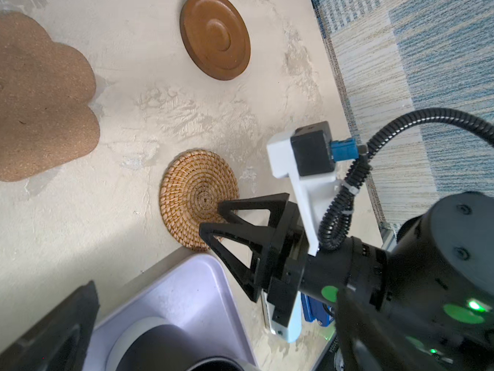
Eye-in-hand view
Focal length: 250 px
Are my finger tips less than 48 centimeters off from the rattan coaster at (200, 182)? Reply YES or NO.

YES

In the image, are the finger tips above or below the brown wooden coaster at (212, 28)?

below

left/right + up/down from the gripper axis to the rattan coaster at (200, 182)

left 1.4 centimeters, down 6.2 centimeters

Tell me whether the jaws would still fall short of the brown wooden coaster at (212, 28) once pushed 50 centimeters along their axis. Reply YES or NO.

NO

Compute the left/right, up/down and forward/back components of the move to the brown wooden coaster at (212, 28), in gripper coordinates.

right 0.1 centimeters, up 8.8 centimeters, forward 30.0 centimeters

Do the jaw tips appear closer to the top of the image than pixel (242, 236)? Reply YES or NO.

NO

